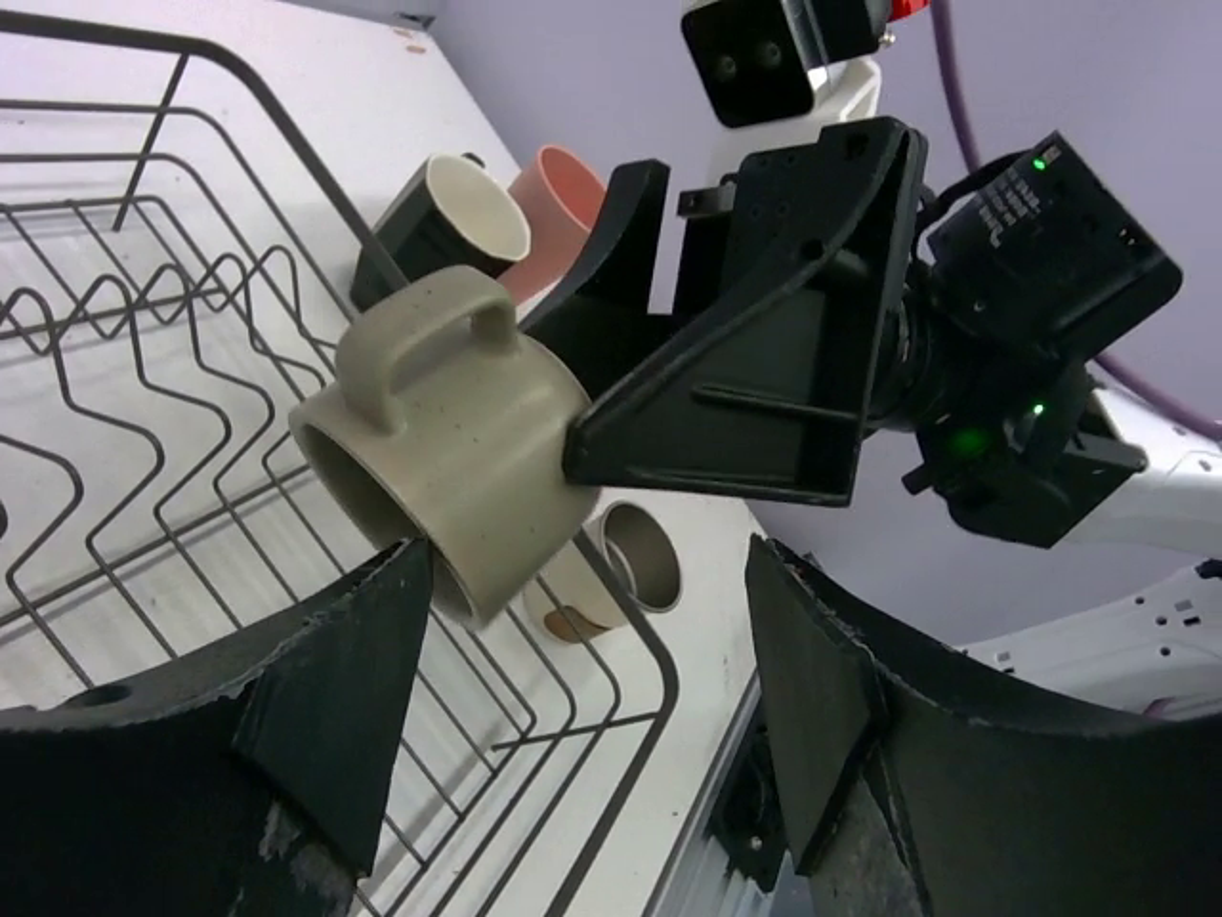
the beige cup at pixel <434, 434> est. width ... 2.6 in
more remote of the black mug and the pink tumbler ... the pink tumbler
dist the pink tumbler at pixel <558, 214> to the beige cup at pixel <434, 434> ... 16.6 in
